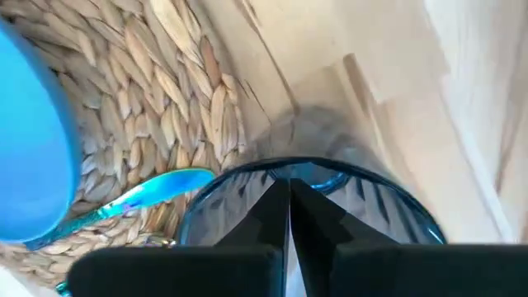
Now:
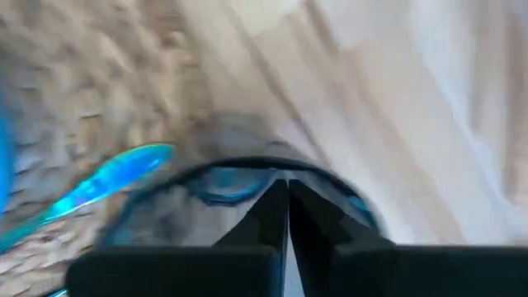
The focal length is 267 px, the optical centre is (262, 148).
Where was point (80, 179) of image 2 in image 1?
[127, 189]
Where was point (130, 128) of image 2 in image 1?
[174, 151]
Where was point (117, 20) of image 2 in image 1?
[174, 59]
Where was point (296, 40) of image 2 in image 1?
[338, 90]
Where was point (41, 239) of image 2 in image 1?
[93, 232]
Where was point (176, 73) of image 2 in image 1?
[224, 109]
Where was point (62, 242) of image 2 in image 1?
[109, 237]
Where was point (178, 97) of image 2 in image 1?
[222, 131]
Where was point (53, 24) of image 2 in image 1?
[118, 58]
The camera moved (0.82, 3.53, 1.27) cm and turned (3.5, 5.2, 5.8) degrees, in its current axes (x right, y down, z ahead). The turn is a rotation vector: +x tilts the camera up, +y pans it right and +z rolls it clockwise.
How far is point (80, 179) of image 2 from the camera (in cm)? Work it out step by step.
Same point in image 1: (127, 189)
Lens distortion: small
With the camera's turn undone = (127, 189) rotated by (-3.5, -5.2, -5.8) degrees = (99, 224)
Shift in y = 224 - 179 = 45 px
Pixels from centre = 224 - 148 = 76 px
Depth = (focal length * move down - pixels from centre * move ahead) / shift = (267 * 3.53 - 76 * 1.27) / 45 = (942.51 - 96.52) / 45 = 845.99 / 45 = 18.8 cm
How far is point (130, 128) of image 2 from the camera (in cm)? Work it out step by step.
Same point in image 1: (174, 151)
Lens distortion: small
With the camera's turn undone = (174, 151) rotated by (-3.5, -5.2, -5.8) degrees = (148, 178)
Shift in y = 178 - 128 = 50 px
Pixels from centre = 178 - 148 = 30 px
Depth = (focal length * move down - pixels from centre * move ahead) / shift = (267 * 3.53 - 30 * 1.27) / 50 = (942.51 - 38.1) / 50 = 904.41 / 50 = 18.1 cm
